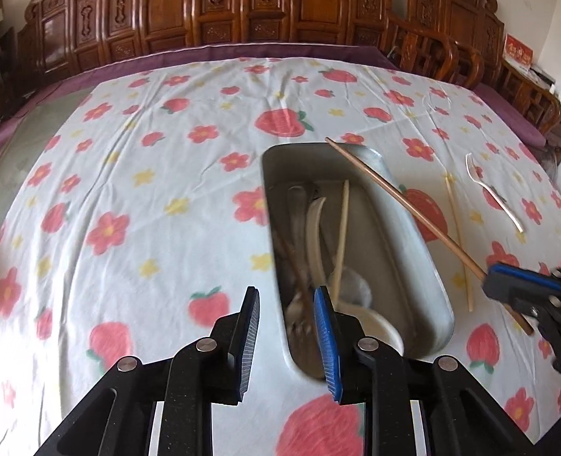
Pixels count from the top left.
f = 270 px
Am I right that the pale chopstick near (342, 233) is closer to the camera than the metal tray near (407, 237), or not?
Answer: Nope.
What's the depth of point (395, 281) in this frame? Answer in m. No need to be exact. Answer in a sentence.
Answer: Judging by eye, point (395, 281) is 0.23 metres from the camera.
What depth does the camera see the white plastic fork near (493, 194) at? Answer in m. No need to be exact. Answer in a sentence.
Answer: Seen from the camera, the white plastic fork near (493, 194) lies at a depth of 0.30 metres.
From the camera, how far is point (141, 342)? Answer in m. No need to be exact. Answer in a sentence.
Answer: The range from the camera to point (141, 342) is 0.18 metres.
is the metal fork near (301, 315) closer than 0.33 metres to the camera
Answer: Yep.
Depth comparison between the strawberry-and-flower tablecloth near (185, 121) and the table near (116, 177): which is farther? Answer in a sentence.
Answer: Of the strawberry-and-flower tablecloth near (185, 121) and the table near (116, 177), the one sitting further away is the strawberry-and-flower tablecloth.
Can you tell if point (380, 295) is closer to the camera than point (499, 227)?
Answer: Yep.
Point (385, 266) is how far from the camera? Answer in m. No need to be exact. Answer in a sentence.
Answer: Point (385, 266) has a depth from the camera of 0.24 metres.
